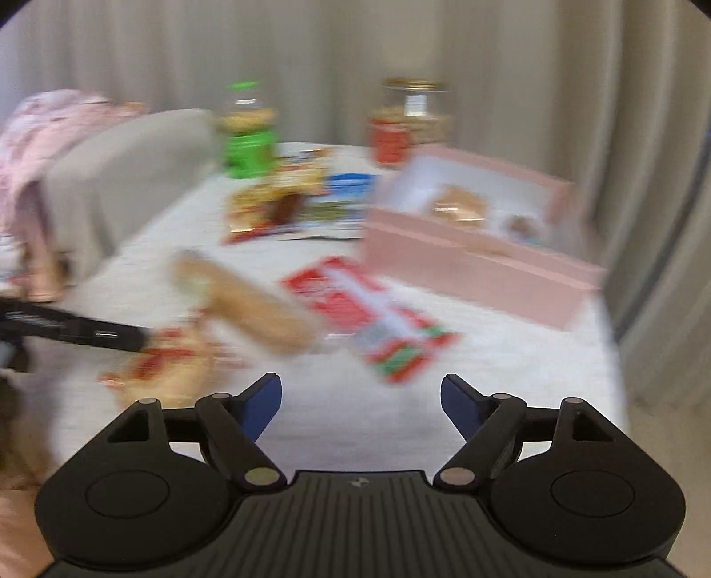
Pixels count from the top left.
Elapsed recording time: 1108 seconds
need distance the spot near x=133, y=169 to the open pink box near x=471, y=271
~0.420 m
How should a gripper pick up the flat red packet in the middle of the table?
Gently, by its edges, without crushing it
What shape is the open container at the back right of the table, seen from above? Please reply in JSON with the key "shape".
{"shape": "rectangular"}
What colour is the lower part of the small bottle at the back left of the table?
The lower part of the bottle is green.
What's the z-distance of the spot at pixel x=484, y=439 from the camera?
~0.070 m
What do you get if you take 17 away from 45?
28
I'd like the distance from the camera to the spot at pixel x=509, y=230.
~0.365 m
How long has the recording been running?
1108 seconds
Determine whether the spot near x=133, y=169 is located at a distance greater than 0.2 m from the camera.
yes
